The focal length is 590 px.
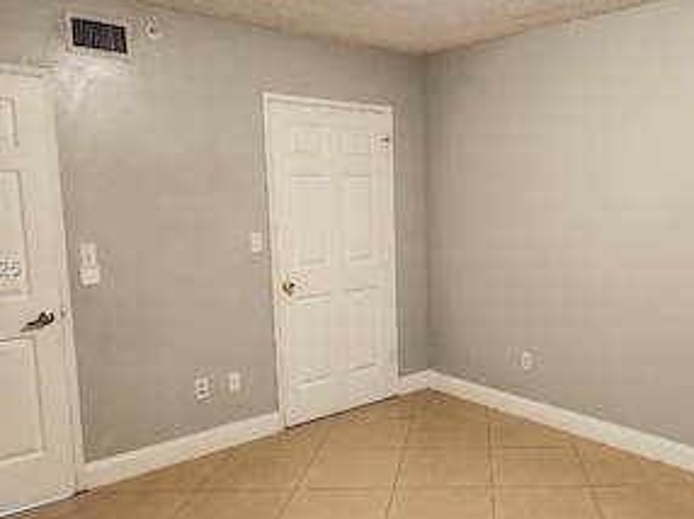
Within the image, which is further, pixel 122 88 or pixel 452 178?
pixel 452 178

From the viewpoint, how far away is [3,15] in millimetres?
3183

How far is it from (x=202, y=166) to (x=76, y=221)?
0.70 metres

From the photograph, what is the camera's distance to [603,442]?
3.33 metres

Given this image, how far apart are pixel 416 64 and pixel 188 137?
1.78 m

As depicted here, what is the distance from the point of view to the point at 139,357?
3.60 meters

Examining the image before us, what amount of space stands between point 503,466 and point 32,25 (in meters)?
3.23

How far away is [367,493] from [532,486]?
2.81 feet

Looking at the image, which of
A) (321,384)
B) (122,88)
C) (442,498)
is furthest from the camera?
(321,384)

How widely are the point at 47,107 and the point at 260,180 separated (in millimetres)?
1102

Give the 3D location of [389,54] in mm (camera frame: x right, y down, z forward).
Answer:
(361, -1471, 4323)

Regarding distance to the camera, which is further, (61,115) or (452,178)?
(452,178)

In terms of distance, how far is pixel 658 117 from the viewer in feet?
9.47

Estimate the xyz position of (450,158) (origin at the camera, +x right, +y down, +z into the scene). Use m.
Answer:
(0.79, -0.73, 4.27)

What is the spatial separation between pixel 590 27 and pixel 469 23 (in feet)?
2.35

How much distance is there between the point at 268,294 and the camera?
3955 mm

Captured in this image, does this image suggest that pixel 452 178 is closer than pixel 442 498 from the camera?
No

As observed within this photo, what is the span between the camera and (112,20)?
3.40 meters

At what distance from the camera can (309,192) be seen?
160 inches

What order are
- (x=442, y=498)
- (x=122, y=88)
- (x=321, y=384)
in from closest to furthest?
(x=442, y=498)
(x=122, y=88)
(x=321, y=384)

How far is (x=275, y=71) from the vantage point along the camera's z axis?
387cm

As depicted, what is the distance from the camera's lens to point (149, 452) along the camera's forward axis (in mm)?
3620

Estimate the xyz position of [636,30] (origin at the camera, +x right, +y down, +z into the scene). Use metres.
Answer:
(1.59, -1.25, 2.96)
